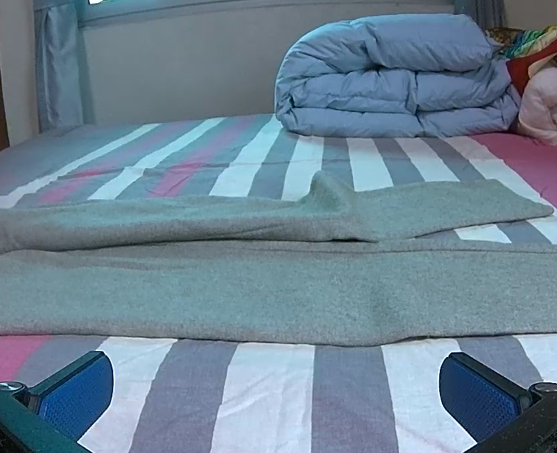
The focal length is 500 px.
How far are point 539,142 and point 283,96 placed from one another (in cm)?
54.6

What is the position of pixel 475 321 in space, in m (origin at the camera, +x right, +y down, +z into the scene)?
(0.140, 0.067, 0.328)

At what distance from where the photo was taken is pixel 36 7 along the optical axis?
1615 millimetres

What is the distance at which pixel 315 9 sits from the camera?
5.683 feet

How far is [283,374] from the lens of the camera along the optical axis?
0.292 metres

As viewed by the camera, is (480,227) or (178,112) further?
(178,112)

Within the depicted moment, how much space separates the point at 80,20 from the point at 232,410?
6.271 ft

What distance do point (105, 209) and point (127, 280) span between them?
0.176 m

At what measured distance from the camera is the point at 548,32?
90.8 centimetres

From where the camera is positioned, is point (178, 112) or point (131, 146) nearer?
point (131, 146)

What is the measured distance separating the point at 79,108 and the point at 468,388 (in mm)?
1906

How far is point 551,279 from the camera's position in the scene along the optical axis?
37.1cm

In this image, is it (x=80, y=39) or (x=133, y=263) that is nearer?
(x=133, y=263)

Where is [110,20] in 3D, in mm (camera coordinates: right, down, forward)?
(-663, -812, 1750)

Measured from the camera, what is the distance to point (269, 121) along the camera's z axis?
4.163ft

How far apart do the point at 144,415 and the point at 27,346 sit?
0.124 metres

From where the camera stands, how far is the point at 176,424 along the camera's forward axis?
0.251 meters

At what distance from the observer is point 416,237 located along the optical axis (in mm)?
480

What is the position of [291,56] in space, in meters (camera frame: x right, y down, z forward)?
(0.026, -0.359, 1.000)

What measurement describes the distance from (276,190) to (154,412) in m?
0.429

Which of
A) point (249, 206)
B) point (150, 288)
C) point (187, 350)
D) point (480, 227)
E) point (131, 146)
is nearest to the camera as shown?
point (187, 350)

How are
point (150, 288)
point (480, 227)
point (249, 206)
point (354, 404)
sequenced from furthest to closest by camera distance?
point (249, 206), point (480, 227), point (150, 288), point (354, 404)

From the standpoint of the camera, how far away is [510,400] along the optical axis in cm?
8.8
